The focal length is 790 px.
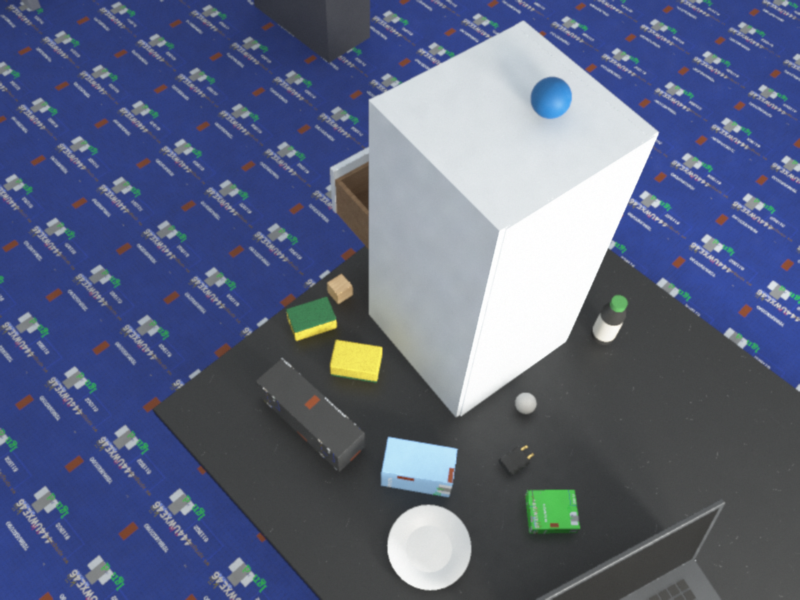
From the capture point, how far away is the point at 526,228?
1.046 meters

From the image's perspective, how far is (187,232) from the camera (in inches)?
100.54

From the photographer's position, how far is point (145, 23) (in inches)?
120.61

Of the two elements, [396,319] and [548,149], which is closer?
[548,149]

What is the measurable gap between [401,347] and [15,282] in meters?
1.474

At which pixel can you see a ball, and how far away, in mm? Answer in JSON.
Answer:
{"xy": [551, 97], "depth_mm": 1068}

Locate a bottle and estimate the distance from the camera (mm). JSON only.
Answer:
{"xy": [609, 320], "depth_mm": 1533}

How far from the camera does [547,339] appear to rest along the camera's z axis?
1.512 meters

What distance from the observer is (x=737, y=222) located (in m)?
2.651

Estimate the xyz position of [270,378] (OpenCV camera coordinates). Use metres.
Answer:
(-0.239, 0.145, 1.465)

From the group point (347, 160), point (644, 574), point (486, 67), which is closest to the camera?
point (486, 67)

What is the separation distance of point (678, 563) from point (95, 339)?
172.6cm

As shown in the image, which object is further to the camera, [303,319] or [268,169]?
[268,169]

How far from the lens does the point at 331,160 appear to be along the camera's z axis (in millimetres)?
2733

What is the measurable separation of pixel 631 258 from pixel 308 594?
1428 millimetres

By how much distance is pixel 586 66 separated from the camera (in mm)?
3021

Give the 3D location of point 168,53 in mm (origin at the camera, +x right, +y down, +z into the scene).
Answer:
(-870, -927, 2981)

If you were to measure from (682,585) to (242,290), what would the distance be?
1.548 m

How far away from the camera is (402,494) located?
143.3 cm
